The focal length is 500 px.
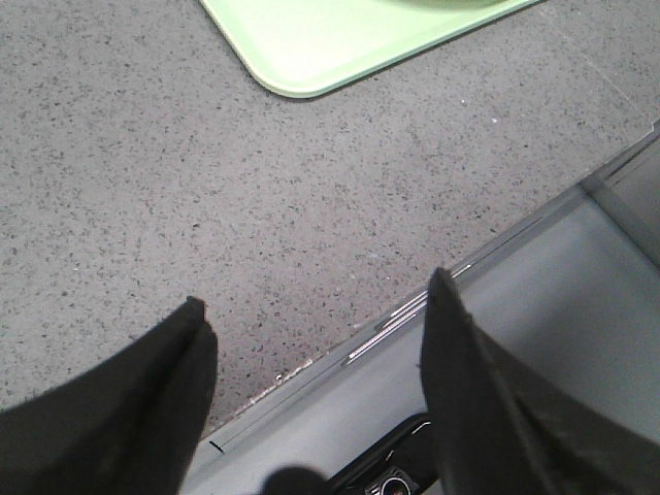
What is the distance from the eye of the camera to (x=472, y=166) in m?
0.33

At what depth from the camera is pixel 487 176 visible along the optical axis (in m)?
0.33

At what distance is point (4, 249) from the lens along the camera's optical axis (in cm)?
26.4

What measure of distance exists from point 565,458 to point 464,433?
28 mm

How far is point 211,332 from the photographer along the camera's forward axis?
0.11 meters

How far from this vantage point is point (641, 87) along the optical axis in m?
0.39

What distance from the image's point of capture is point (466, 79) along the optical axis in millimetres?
364

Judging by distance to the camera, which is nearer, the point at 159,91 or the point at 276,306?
the point at 276,306

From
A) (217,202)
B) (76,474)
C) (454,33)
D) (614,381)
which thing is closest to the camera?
(76,474)

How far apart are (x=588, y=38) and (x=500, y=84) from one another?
98mm

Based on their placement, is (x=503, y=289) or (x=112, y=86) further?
(x=503, y=289)

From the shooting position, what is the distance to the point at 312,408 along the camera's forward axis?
94.1 centimetres

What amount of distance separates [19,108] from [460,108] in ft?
0.91

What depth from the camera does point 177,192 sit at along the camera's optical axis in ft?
0.96

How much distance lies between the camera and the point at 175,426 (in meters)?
0.09

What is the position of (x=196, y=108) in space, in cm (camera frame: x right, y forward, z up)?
(-8.5, 31.9, 7.3)

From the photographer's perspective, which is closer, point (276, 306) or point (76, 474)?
point (76, 474)

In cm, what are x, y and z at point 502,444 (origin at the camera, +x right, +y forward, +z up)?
(2.7, 7.9, -3.4)

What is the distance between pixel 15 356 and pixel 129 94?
6.43 inches

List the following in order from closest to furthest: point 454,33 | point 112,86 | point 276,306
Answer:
1. point 276,306
2. point 112,86
3. point 454,33

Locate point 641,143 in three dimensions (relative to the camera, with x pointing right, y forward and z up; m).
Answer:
(0.229, 0.375, 0.059)

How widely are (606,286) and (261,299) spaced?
3.426 feet
